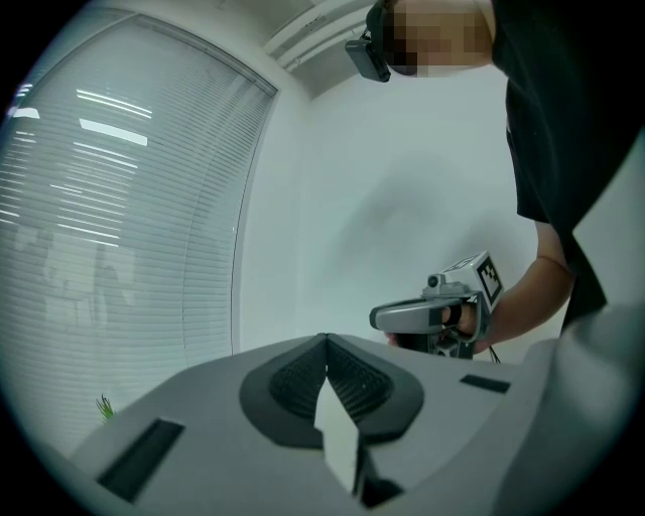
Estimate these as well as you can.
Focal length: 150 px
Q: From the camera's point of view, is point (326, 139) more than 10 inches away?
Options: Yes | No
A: Yes
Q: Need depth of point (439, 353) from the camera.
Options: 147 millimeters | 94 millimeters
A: 147 millimeters
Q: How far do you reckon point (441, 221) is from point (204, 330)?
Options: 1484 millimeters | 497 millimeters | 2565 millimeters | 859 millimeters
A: 859 millimeters
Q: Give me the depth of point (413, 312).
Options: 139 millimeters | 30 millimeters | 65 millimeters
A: 139 millimeters
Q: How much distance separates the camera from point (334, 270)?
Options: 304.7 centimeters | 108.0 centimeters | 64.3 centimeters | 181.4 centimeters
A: 64.3 centimeters
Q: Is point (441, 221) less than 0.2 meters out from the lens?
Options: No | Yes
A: No
